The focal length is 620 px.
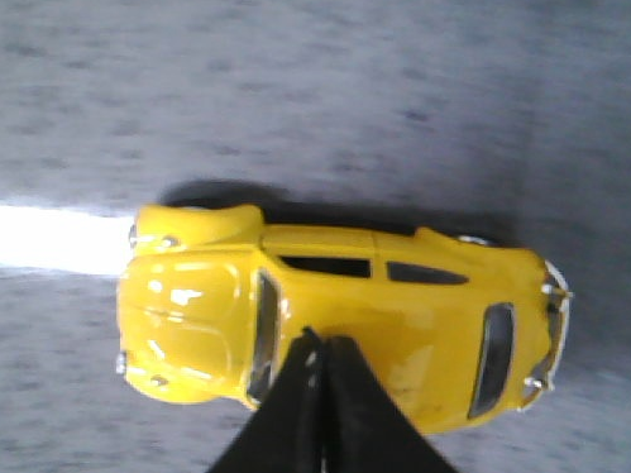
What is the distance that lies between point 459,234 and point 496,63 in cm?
4.4

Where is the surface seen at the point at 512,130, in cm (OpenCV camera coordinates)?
(5.0, -2.7, 15.6)

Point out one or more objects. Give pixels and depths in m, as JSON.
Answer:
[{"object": "yellow beetle", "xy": [342, 318], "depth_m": 0.126}]

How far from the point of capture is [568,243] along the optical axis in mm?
162

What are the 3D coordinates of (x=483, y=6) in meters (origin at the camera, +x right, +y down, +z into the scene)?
(0.041, -0.056, 0.150)

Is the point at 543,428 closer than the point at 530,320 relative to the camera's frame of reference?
No

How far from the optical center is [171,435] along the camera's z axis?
17.2cm

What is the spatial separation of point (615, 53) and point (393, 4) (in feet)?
0.186

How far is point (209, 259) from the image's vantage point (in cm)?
13.1

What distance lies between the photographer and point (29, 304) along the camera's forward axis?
0.539 ft

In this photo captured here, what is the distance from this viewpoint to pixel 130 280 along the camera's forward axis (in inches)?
5.31

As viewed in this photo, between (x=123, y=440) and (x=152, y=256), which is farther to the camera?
(x=123, y=440)

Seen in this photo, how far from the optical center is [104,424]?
0.171 metres

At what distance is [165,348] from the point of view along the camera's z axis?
13.4 cm

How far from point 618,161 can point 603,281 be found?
0.105 feet

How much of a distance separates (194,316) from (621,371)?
11.7 centimetres

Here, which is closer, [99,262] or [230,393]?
[230,393]

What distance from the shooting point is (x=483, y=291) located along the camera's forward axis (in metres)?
0.134
